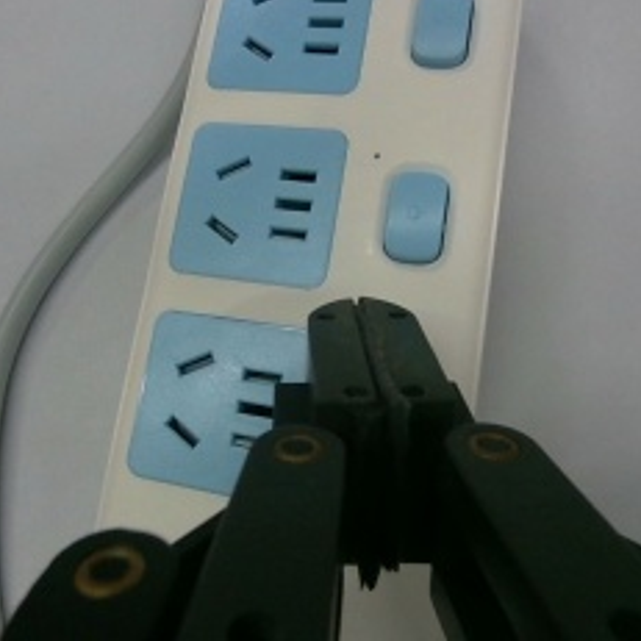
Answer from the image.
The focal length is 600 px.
What is the length of the blue switch at x=420, y=192 at its widest or tallest, whichever is longer? Report lengths in mm. That's around 18 mm.
How far should the jaws open to grab the blue switch at x=420, y=192? Report lengths in mm. It's about 11 mm across.
What's the distance from my viewpoint to the blue switch at x=420, y=192? Report lengths in mm. 117 mm or so.
